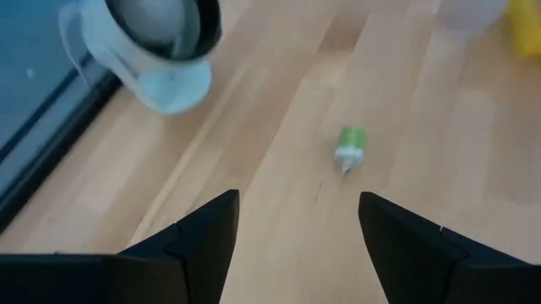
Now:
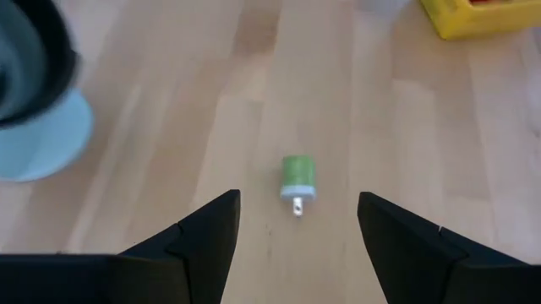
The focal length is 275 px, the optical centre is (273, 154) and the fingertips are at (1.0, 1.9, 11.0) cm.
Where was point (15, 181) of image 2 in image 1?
[157, 111]
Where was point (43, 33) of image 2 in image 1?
[205, 14]
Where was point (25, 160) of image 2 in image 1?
[166, 99]
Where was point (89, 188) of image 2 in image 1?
[199, 127]
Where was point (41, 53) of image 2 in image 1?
[198, 27]
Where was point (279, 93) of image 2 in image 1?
[351, 83]
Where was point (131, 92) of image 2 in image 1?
[241, 67]
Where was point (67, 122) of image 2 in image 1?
[196, 79]
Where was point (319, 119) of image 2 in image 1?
[380, 107]
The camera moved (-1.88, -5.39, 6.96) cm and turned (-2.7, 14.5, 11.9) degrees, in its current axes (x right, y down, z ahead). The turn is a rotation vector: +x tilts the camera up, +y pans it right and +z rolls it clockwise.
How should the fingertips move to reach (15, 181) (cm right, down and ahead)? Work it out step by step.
Same point in image 1: (157, 111)
Lens distortion: small
Without the rotation = (157, 111) rotated by (2.7, -14.5, -11.9) degrees = (53, 127)
Shift in y = 127 - 181 = -54 px
Pixels from centre = 127 - 154 = -27 px
Depth = (focal length * move down - pixels from centre * move ahead) / shift = (275 * (-5.39) - (-27) * 6.96) / (-54) = (-1482.25 - (-187.92)) / (-54) = -1294.33 / (-54) = 24.0 cm
Right of the camera ~ -22.8 cm
Down from the camera ~ 2.3 cm
Offset = (right, down, depth) - fingertips = (-22.8, 2.3, 24.0) - (1.0, 1.9, 11.0) = (-23.8, 0.4, 13.0) cm
Between the fingers? no
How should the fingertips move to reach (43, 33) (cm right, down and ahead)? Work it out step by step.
Same point in image 1: (205, 14)
Lens distortion: small
Without the rotation = (205, 14) rotated by (2.7, -14.5, -11.9) degrees = (87, 7)
Shift in x = 87 - 43 = 44 px
Pixels from centre = 87 - 273 = -186 px
Depth = (focal length * move right - pixels from centre * move ahead) / shift = (275 * (-1.88) - (-186) * 6.96) / 44 = (-517 - (-1294.56)) / 44 = 777.56 / 44 = 17.7 cm
Right of the camera ~ -15.0 cm
Down from the camera ~ -7.9 cm
Offset = (right, down, depth) - fingertips = (-15.0, -7.9, 17.7) - (1.0, 1.9, 11.0) = (-16.0, -9.8, 6.7) cm
Between the fingers? no
